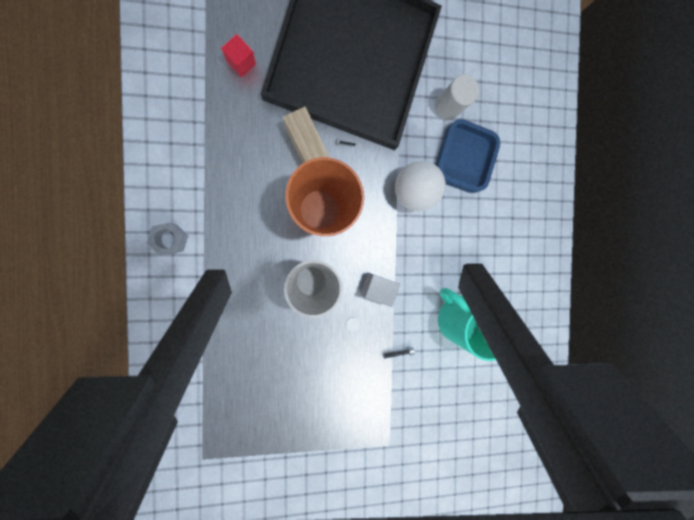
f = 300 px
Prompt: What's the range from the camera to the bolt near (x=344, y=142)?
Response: 42.6 cm

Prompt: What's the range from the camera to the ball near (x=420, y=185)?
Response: 38.3 cm

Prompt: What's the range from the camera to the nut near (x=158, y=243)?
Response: 39.1 cm

